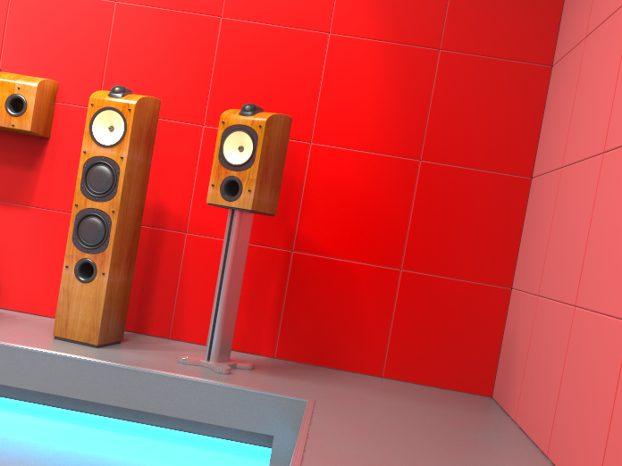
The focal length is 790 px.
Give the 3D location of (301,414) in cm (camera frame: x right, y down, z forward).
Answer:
(-3, 65, 282)

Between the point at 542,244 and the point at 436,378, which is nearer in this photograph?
the point at 542,244

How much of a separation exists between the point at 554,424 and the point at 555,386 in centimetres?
13

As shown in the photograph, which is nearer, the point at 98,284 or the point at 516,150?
the point at 98,284

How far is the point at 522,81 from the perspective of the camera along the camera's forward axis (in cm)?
358

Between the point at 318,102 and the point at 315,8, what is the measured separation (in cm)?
42

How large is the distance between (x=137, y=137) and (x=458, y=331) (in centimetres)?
164

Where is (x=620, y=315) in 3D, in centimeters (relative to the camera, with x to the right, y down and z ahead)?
(83, 22, 215)

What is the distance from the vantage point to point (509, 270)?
3.57 metres

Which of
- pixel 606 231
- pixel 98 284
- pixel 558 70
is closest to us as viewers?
pixel 606 231

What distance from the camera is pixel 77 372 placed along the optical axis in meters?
2.86

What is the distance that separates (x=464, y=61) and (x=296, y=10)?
2.59ft

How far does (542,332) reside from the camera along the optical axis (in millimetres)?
2920

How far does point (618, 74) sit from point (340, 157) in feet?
4.44

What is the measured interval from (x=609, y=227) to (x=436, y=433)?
0.87 meters

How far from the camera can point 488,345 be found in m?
3.57

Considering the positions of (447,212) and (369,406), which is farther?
(447,212)

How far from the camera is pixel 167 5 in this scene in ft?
12.0

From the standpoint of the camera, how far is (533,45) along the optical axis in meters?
3.58

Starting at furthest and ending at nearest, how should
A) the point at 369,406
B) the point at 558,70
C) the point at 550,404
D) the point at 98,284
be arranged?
the point at 558,70
the point at 98,284
the point at 369,406
the point at 550,404

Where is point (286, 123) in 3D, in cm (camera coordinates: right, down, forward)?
(-10, -44, 321)

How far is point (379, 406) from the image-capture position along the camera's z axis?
293 centimetres

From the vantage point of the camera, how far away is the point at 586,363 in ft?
7.72
